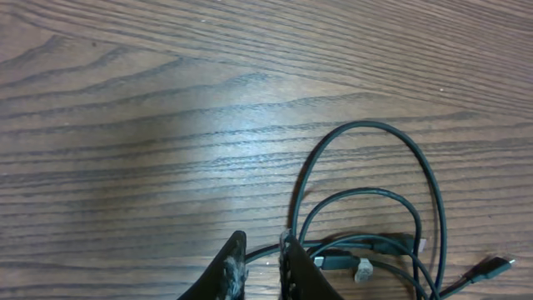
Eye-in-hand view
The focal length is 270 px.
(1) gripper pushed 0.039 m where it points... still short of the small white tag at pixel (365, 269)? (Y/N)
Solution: Y
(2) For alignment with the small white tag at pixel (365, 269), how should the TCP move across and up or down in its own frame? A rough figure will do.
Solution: right 0.07 m / down 0.09 m
